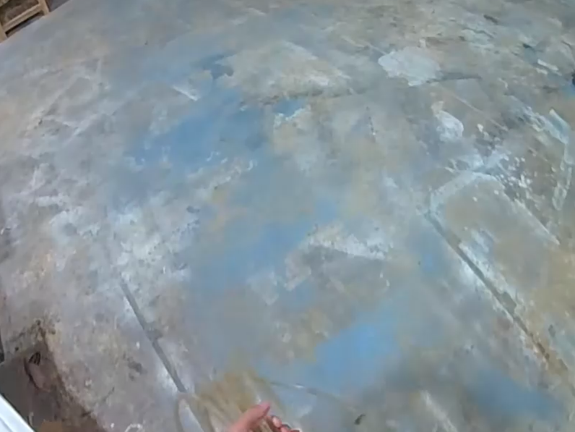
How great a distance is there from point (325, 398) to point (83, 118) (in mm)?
1931

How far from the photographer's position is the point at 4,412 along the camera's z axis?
3.165 feet

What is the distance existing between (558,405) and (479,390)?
12.71 inches

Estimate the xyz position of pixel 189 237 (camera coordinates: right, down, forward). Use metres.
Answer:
(-0.414, 0.090, 1.849)

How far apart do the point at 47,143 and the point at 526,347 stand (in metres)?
2.51

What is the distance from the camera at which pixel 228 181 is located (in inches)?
79.22

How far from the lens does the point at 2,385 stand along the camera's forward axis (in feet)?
4.63

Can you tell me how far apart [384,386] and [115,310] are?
1.05 m

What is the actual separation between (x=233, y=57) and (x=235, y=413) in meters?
2.32

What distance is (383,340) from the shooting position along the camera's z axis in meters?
1.55

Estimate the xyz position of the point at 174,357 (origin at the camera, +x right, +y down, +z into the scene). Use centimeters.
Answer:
(-40.1, 51.6, 151.8)

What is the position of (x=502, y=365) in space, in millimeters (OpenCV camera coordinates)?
(791, 537, 1417)

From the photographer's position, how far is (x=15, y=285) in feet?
5.58

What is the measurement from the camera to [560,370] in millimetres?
1343

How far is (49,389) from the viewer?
142.1 cm

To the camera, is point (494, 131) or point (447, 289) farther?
point (494, 131)

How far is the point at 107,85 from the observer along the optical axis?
2.44m

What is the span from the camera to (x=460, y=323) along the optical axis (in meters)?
1.55

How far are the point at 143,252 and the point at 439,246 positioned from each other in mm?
1226
